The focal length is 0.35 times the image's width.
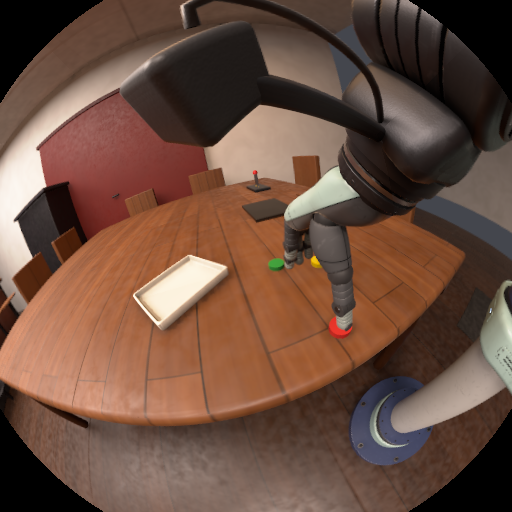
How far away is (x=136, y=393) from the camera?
17.4 cm

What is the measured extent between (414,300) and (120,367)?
0.55 m

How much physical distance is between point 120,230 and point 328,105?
1.61 m

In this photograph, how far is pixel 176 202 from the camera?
1.57 m

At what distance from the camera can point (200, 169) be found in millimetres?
1951

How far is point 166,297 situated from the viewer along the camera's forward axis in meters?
0.36

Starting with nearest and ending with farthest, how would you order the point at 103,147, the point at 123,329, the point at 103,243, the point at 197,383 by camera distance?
the point at 197,383, the point at 123,329, the point at 103,243, the point at 103,147

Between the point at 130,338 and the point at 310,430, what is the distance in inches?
33.14

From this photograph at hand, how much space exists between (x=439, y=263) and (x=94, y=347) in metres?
0.84

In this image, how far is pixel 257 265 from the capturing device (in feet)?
1.40

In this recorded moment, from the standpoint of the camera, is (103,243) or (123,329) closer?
(123,329)

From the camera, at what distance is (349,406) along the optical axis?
0.56m

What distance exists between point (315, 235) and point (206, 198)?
138.6 cm

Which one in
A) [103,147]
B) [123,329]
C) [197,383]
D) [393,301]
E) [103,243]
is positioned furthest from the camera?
[103,147]

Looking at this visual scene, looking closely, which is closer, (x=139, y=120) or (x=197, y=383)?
(x=197, y=383)

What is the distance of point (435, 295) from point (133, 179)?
103.40 inches

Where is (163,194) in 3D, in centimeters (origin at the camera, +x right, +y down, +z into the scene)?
(-115.7, -76.9, 195.0)

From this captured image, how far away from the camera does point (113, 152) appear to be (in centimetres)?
146.6

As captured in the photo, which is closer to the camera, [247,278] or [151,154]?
[247,278]

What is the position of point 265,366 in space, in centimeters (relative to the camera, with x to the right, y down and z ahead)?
(1.3, 15.0, 21.2)

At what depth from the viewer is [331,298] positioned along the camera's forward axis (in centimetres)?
29.5

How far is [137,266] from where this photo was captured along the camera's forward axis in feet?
1.77

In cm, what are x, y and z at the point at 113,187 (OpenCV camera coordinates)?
(-182.6, -87.8, 167.1)
